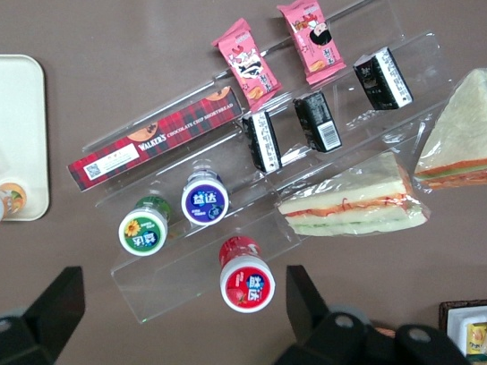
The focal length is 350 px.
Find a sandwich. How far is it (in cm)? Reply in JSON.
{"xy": [368, 199], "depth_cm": 33.6}
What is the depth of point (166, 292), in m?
0.58
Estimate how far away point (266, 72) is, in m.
0.49
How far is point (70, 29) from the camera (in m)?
0.54
